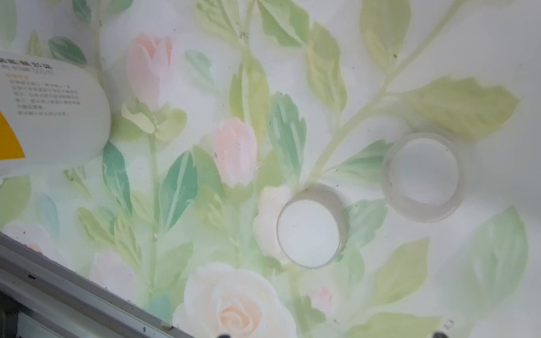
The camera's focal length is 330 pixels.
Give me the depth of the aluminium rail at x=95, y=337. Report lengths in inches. 11.8 inches
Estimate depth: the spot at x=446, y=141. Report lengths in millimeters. 151 millimeters
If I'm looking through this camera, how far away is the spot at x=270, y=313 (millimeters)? 218 millimeters
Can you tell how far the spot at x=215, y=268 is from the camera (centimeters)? 23.3 centimeters
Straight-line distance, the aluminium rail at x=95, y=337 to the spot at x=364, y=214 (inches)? 9.6 inches
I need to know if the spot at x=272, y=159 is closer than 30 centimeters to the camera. yes
